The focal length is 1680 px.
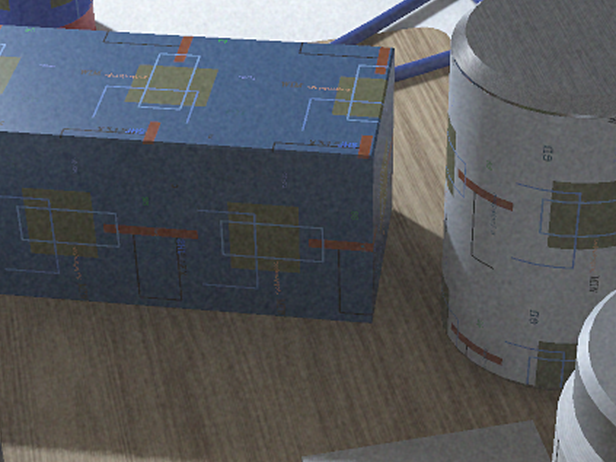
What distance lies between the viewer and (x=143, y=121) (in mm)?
531

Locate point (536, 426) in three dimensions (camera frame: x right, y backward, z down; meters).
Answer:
(0.070, -0.514, 0.060)

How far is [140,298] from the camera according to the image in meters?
0.56

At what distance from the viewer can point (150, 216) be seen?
21.22 inches

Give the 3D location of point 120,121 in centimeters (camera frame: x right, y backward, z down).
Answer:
(-6.0, -53.1, -3.5)

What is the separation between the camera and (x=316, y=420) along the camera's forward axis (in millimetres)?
518

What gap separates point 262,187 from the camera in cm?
52.6

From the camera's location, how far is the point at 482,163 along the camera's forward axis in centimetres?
48.5

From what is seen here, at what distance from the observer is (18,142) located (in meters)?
0.53

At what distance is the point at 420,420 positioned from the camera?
20.36 inches

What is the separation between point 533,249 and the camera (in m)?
0.49
